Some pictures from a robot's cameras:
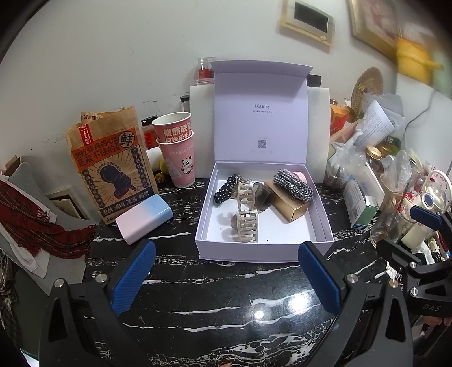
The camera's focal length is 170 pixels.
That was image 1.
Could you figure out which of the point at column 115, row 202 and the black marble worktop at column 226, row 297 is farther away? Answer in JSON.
{"estimate": "point at column 115, row 202"}

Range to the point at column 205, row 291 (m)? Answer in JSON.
{"estimate_m": 0.243}

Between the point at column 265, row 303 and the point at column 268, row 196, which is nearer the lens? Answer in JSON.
{"estimate": "point at column 265, row 303"}

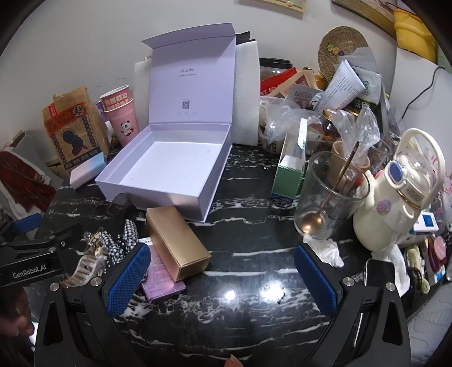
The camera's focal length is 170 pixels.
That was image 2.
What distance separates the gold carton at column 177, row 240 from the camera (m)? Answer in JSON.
{"estimate_m": 0.201}

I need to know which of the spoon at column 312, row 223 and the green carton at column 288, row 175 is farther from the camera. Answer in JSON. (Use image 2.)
{"estimate": "green carton"}

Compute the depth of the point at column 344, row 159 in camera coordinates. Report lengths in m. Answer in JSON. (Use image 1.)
{"estimate_m": 0.329}

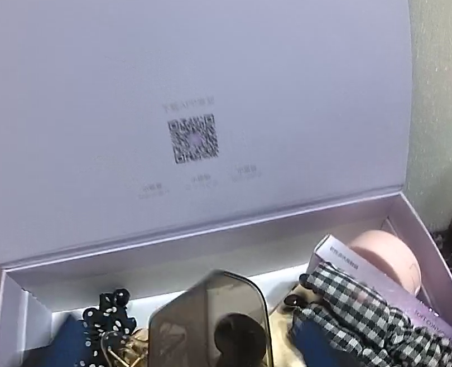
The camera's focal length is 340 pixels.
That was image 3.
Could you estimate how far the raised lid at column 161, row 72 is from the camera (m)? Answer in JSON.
{"estimate_m": 0.128}

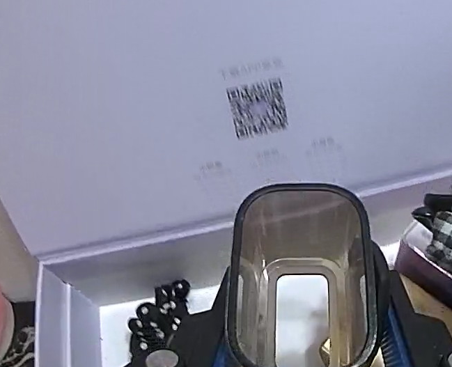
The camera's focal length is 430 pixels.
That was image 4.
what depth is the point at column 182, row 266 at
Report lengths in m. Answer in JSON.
{"estimate_m": 0.195}

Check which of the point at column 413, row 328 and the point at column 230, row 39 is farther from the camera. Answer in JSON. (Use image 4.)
{"estimate": "point at column 230, row 39"}

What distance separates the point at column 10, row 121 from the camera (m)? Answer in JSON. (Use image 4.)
{"estimate_m": 0.146}

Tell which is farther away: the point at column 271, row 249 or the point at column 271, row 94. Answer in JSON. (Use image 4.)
{"estimate": "point at column 271, row 94"}

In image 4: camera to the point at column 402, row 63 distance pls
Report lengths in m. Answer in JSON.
{"estimate_m": 0.138}

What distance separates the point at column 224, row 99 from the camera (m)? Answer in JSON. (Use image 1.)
{"estimate_m": 0.368}

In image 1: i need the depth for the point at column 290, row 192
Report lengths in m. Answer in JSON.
{"estimate_m": 0.335}

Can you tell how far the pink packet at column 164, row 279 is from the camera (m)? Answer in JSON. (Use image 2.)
{"estimate_m": 0.188}

